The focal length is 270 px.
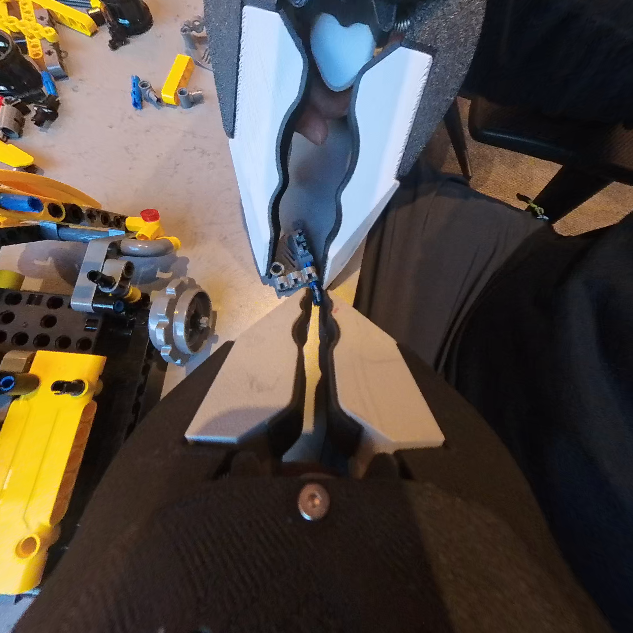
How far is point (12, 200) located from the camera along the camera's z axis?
78 mm

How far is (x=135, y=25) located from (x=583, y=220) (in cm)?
141.1

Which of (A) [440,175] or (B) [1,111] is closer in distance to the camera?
(B) [1,111]

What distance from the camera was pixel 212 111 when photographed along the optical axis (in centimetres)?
18.2

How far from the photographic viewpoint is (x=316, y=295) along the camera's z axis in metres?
0.144

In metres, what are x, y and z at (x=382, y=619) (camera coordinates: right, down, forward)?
(0.009, 0.043, 0.038)

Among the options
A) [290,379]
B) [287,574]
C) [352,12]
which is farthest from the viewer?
[352,12]

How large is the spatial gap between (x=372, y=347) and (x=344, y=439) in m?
0.032

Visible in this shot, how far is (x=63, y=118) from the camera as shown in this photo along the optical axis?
6.67 inches

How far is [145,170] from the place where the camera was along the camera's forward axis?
166 millimetres

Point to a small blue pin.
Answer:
(315,295)

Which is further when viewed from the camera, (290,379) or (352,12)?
(352,12)

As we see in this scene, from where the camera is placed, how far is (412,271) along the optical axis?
0.261 meters

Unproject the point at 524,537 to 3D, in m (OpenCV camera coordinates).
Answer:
(0.038, 0.040, 0.049)

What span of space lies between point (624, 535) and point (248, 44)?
0.263 meters

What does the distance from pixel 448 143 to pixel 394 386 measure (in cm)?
132.7

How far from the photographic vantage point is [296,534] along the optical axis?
4.6 centimetres

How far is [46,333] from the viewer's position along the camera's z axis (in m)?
0.108
